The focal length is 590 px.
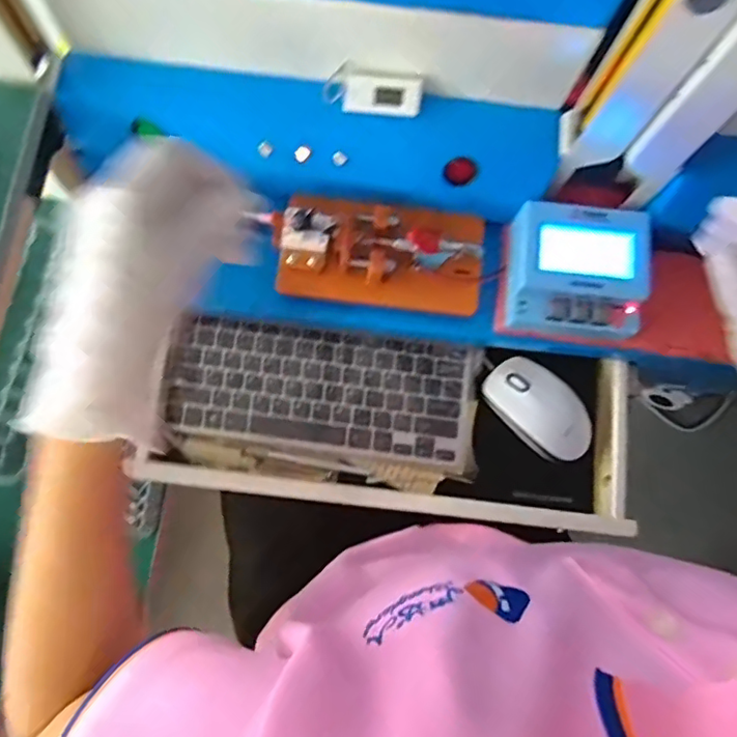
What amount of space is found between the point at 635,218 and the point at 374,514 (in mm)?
319

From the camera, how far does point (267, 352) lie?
1.812 feet

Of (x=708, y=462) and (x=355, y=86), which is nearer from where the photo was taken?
(x=355, y=86)

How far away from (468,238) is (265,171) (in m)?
0.179

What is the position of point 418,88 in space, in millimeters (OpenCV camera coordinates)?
(36, -209, 454)

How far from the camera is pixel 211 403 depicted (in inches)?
21.29

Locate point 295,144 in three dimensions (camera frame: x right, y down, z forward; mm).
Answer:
(-59, -177, 470)

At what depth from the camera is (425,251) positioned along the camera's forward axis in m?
0.489

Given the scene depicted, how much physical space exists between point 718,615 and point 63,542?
1.027ft

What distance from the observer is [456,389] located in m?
0.555

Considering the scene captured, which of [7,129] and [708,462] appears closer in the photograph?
[7,129]

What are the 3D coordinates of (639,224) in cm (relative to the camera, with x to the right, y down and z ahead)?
(21.1, -11.2, 48.7)

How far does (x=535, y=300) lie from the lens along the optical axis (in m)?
0.483

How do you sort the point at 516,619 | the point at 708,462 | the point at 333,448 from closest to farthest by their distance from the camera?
the point at 516,619, the point at 333,448, the point at 708,462

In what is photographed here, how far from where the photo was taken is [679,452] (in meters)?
0.826

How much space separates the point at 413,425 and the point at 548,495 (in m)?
0.140

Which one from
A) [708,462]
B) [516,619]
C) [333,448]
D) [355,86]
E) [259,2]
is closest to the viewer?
[516,619]

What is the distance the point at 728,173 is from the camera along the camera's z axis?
47.0 cm

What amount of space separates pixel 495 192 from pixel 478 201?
0.016 m

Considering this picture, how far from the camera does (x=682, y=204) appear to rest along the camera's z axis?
0.482 m

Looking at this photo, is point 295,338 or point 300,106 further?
point 295,338

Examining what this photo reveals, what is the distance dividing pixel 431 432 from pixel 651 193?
0.261 metres

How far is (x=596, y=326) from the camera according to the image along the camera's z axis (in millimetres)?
483
